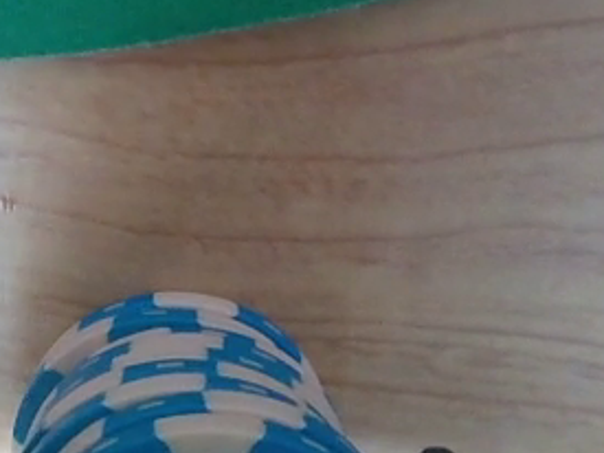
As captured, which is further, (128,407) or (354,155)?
(354,155)

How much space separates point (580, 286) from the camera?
0.372 feet

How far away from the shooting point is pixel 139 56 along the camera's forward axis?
97 millimetres

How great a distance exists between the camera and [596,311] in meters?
0.12

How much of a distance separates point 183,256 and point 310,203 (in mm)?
17

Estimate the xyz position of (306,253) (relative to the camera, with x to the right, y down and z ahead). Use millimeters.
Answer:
(0, 3, 108)

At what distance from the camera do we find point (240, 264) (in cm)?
10.7

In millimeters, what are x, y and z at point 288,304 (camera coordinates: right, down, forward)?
(-2, 10, 110)

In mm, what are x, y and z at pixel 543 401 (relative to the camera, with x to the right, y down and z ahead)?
(31, 23, 118)

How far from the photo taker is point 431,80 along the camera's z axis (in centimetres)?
10.2

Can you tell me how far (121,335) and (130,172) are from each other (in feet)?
0.06

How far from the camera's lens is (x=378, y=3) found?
0.10 m

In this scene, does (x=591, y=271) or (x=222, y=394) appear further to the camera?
(x=591, y=271)

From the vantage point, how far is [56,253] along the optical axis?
104 millimetres

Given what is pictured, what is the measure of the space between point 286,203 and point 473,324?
29 millimetres

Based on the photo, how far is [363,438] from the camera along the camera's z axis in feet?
0.39

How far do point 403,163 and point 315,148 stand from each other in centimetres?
1.1

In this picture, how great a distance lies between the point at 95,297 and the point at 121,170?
17mm

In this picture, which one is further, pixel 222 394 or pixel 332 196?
pixel 332 196

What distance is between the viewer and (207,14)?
9.4 cm
